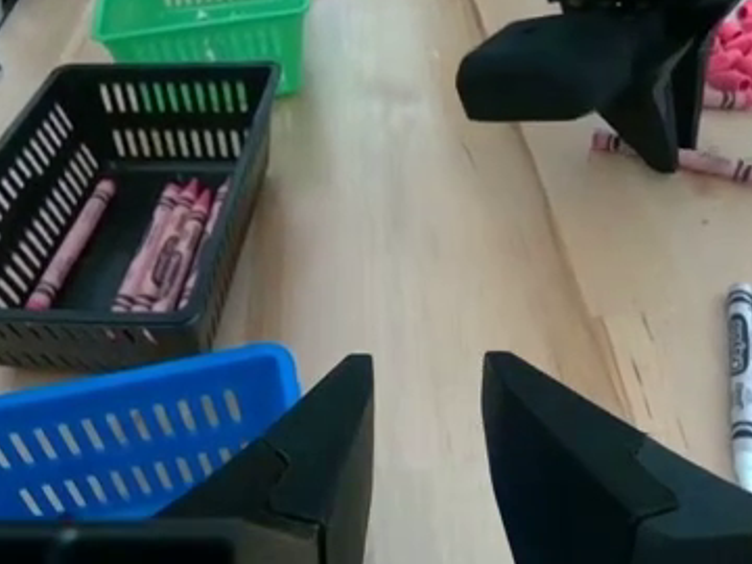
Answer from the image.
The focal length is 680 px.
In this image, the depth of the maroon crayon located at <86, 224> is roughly 31.2 cm.
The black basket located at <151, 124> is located 27.1 cm from the end effector's fingertips.
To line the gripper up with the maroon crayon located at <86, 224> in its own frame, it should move 14.2 cm left and 3.8 cm down.
